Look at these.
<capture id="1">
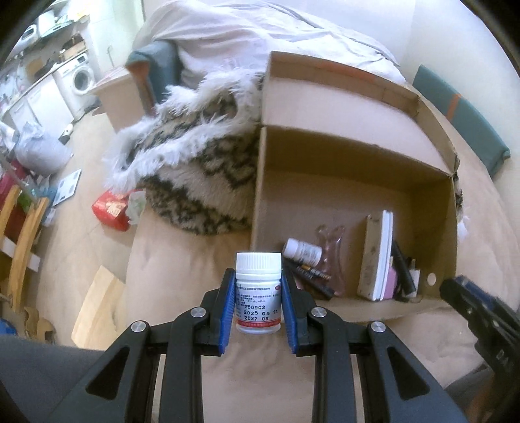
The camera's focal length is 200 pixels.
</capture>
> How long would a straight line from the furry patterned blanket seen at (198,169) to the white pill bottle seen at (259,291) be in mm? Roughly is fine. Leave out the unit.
193
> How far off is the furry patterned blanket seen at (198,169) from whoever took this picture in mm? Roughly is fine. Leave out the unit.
245
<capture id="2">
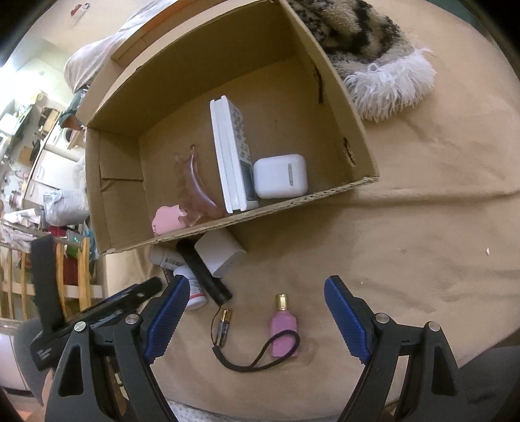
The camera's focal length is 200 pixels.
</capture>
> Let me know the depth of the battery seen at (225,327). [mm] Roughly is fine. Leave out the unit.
188
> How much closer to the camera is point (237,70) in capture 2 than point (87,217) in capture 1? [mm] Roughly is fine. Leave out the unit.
614
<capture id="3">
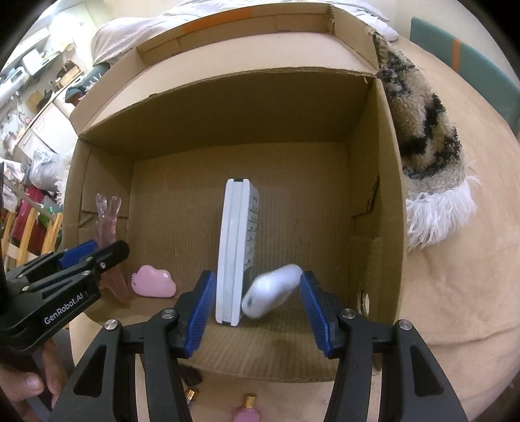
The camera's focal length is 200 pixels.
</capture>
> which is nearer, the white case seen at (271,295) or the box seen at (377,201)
box
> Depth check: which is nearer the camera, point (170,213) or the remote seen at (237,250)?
remote seen at (237,250)
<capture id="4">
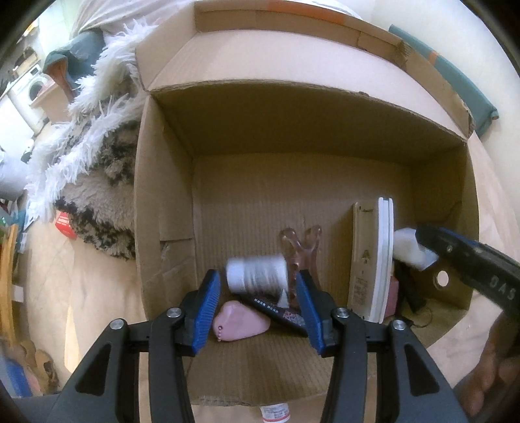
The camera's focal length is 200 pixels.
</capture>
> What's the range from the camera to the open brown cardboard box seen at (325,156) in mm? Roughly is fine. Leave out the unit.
190
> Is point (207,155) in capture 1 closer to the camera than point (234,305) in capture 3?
No.
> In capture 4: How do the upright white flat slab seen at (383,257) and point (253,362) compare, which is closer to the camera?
point (253,362)
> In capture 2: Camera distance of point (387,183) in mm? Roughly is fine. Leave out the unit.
159
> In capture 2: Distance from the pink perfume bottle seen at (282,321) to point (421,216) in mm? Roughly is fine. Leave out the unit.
161
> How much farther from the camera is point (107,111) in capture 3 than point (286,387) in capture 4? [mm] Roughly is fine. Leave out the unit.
37
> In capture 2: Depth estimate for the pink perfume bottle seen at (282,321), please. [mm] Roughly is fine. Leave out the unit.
162
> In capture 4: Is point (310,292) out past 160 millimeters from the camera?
No.
